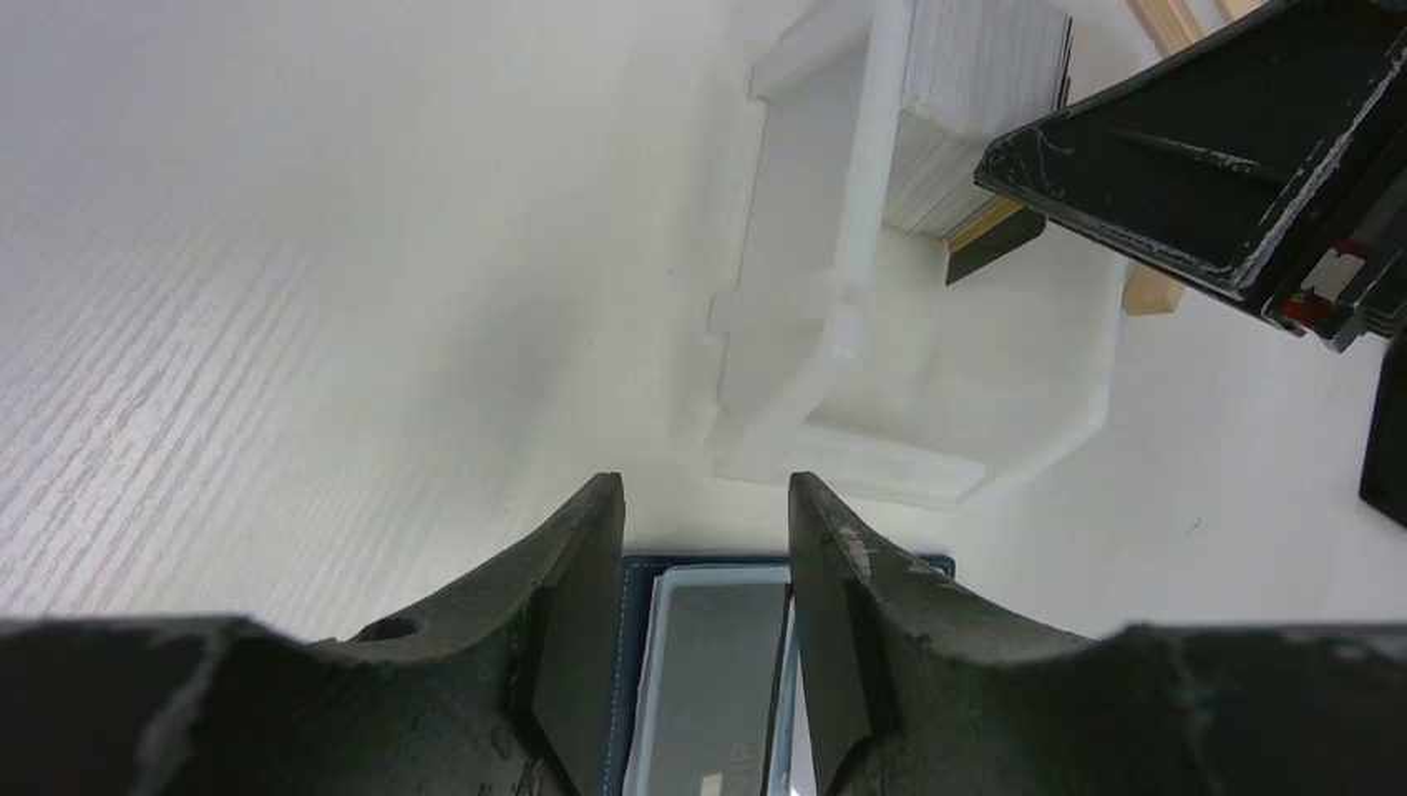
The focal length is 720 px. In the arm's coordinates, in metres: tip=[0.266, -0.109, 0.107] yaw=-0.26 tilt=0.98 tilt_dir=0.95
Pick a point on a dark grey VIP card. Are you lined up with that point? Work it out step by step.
Dark grey VIP card: at (725, 622)
Going straight down, the gripper lands at: (565, 459)
Error right in the image ≈ 0.055 m
Error up in the image ≈ -0.060 m
Image right, in the arm's axes = (cos(yaw), sin(yaw)) = (cos(-0.26), sin(-0.26)) = (0.966, -0.257)
Image up, in the arm's axes = (-sin(yaw), cos(yaw)) = (0.257, 0.966)
Move = error right × image right + error up × image up = 0.055 × (0.966, -0.257) + (-0.060) × (0.257, 0.966) = (0.038, -0.072) m
Target = tip + move = (0.266, -0.109) + (0.038, -0.072) = (0.304, -0.181) m
Length of the move = √(0.038² + (-0.072)²) = 0.081 m
Lined up (within 0.02 m)? 0.081 ≥ 0.02, so no
